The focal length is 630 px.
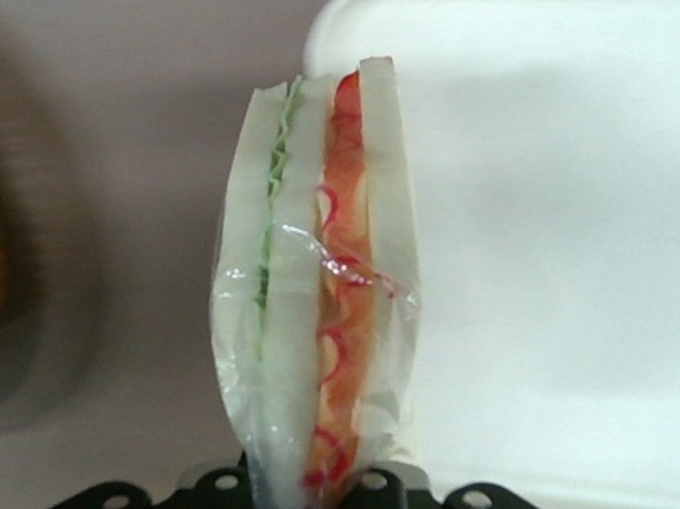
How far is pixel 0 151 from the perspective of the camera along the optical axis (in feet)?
1.083

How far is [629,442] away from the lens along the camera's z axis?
308 mm

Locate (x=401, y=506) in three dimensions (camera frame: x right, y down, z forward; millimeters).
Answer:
(11, 43, 108)

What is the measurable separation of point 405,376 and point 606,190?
179 mm

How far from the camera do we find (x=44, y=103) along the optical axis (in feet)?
1.026

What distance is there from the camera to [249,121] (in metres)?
0.145

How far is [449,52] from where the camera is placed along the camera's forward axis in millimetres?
253

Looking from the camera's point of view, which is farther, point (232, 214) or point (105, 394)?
point (105, 394)

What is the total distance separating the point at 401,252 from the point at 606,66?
0.555ft

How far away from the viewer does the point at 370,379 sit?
0.125 metres

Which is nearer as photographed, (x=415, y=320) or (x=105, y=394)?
(x=415, y=320)

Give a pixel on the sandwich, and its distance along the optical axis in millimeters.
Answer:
[319, 275], 124 millimeters

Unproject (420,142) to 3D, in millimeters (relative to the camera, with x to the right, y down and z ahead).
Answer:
(35, -49, 271)

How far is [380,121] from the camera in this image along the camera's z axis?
13.6 cm

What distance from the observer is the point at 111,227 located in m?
0.334

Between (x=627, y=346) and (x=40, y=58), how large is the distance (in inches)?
12.30

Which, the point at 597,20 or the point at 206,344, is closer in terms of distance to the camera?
the point at 597,20

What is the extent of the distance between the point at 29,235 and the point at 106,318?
0.203ft
